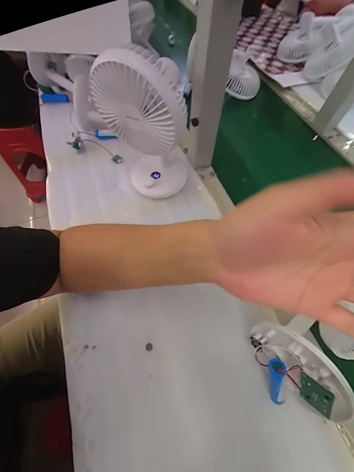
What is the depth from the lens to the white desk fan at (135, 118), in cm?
32.8
